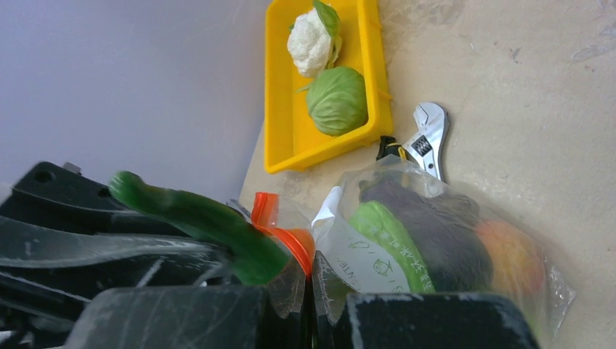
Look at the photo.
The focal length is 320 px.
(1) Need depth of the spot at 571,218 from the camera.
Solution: 28.5cm
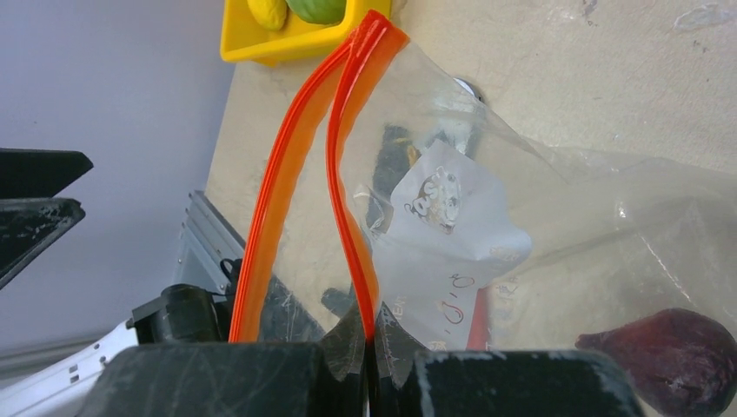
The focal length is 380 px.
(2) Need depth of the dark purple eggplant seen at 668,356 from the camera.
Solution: 18.8cm
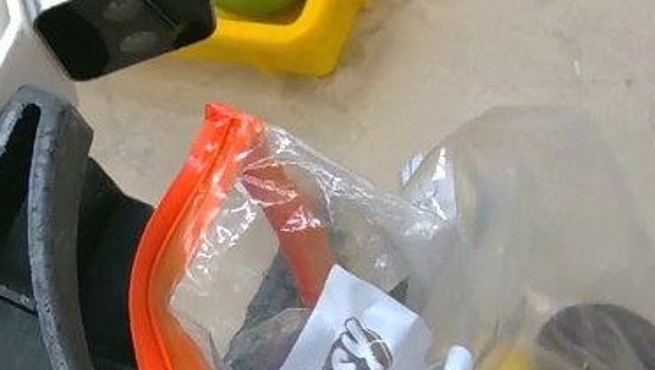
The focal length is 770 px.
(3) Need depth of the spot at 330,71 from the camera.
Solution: 48.8cm
